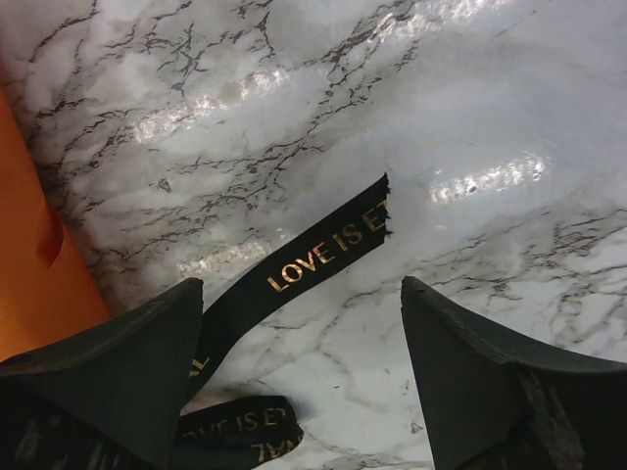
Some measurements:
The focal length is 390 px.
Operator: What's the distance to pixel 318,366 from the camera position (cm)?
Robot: 20.2 cm.
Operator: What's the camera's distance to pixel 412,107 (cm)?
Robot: 14.9 cm.
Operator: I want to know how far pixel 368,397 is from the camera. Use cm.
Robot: 20.7 cm.
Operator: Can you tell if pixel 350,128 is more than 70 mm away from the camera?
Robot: Yes.
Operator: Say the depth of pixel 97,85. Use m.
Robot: 0.157 m.
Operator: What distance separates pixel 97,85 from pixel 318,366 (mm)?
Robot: 166 mm.
